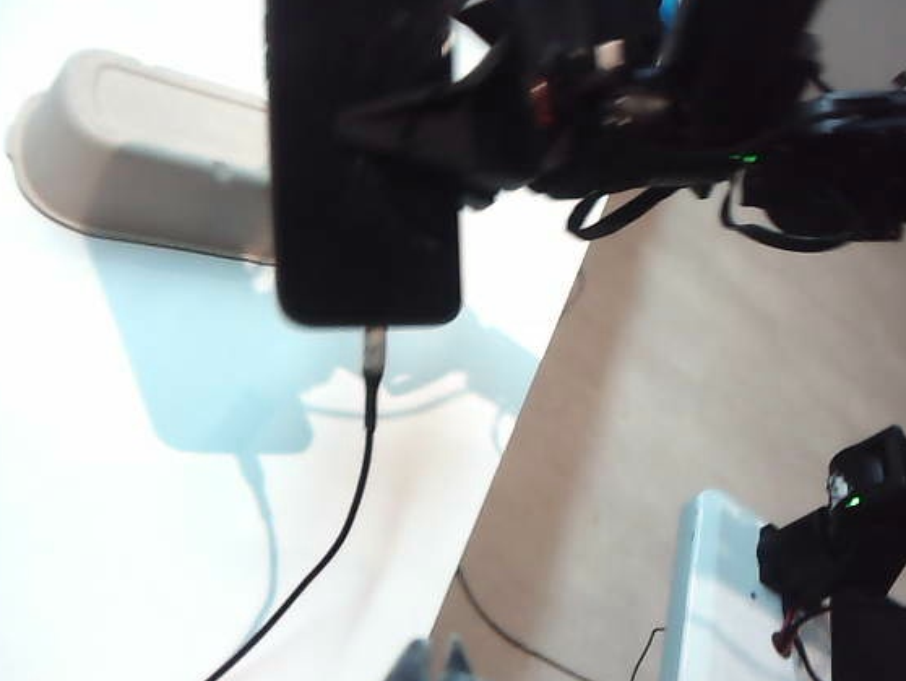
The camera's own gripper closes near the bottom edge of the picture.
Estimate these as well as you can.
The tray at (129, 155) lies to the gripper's left.
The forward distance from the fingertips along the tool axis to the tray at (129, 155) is 0.325 metres.
